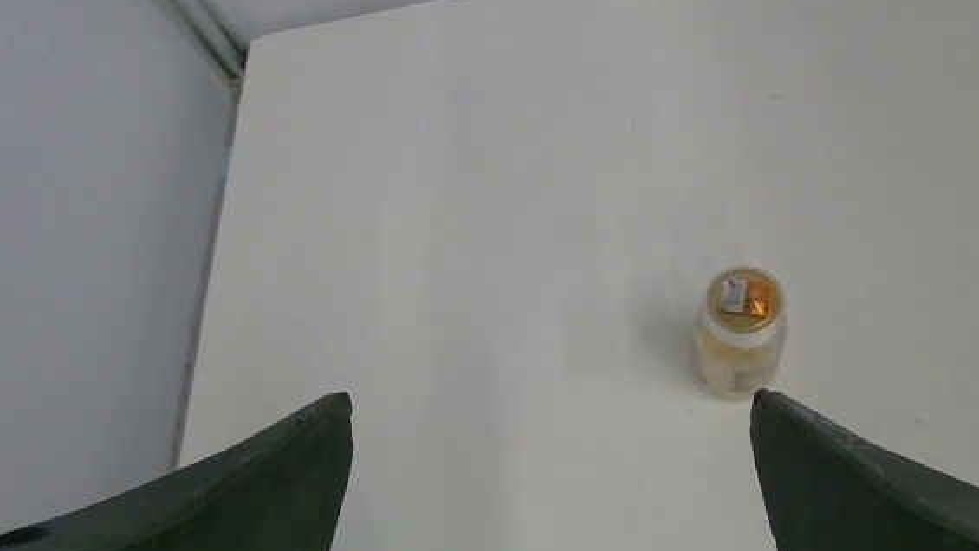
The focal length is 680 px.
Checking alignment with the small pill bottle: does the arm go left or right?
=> right
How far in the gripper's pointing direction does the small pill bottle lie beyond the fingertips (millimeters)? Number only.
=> 137
